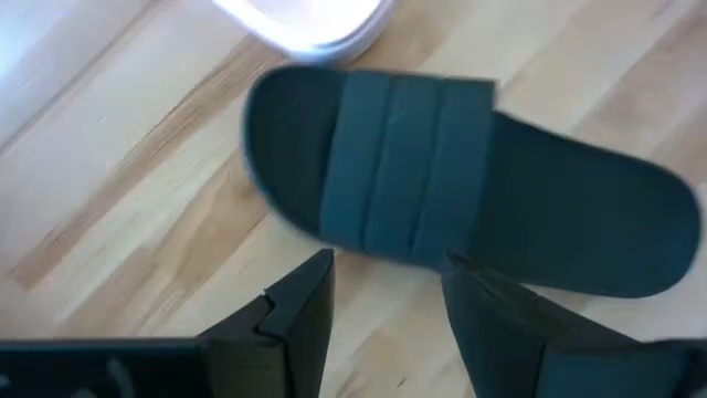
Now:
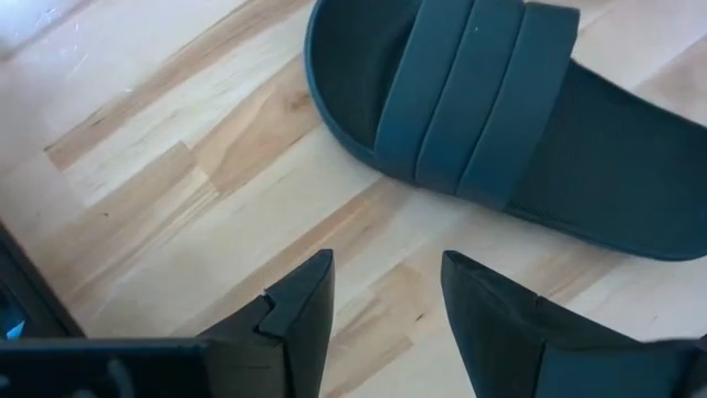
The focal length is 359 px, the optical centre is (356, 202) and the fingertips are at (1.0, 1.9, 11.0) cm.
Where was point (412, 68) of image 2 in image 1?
[343, 158]
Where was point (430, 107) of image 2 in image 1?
[368, 187]
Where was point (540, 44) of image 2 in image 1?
[462, 118]
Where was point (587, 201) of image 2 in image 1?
[541, 250]
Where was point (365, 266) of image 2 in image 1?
[339, 342]
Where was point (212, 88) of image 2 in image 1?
[165, 188]
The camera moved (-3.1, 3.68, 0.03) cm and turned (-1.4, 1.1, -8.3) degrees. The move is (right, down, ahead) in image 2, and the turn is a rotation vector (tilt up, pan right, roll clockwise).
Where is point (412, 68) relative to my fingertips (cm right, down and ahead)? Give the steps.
Same point in image 1: (343, 158)
Lens distortion: small
Corrected for the turn = (343, 158) rotated by (1.4, -1.1, 8.3) degrees = (343, 147)
Disparity in y = 147 - 68 = 79 px
Pixels from centre = 147 - 202 = -55 px
Depth = (focal length * move down - pixels from centre * move ahead) / disparity = (359 * 3.68 - (-55) * 0.03) / 79 = (1321.12 - (-1.65)) / 79 = 1322.77 / 79 = 16.7 cm
Right of the camera = (x - centre x) * depth / focal length = (412 - 356) * 16.7 / 359 = 2.6 cm
Down from the camera = (y - centre y) * depth / focal length = (68 - 202) * 16.7 / 359 = -6.2 cm
From the fingertips = (right, down, depth) - fingertips = (2.6, -6.2, 16.7) - (1.0, 1.9, 11.0) = (1.6, -8.1, 5.7) cm
Between the fingers? no
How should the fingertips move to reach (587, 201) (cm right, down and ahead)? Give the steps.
Same point in image 1: (541, 250)
Lens distortion: small
Corrected for the turn = (541, 250) rotated by (1.4, -1.1, 8.3) degrees = (524, 266)
Disparity in y = 266 - 201 = 65 px
Pixels from centre = 266 - 202 = 64 px
Depth = (focal length * move down - pixels from centre * move ahead) / disparity = (359 * 3.68 - 64 * 0.03) / 65 = (1321.12 - 1.92) / 65 = 1319.2 / 65 = 20.3 cm
Right of the camera = (x - centre x) * depth / focal length = (587 - 356) * 20.3 / 359 = 13.1 cm
Down from the camera = (y - centre y) * depth / focal length = (201 - 202) * 20.3 / 359 = -0.1 cm
From the fingertips = (right, down, depth) - fingertips = (13.1, -0.1, 20.3) - (1.0, 1.9, 11.0) = (12.1, -2.0, 9.3) cm
Between the fingers? no
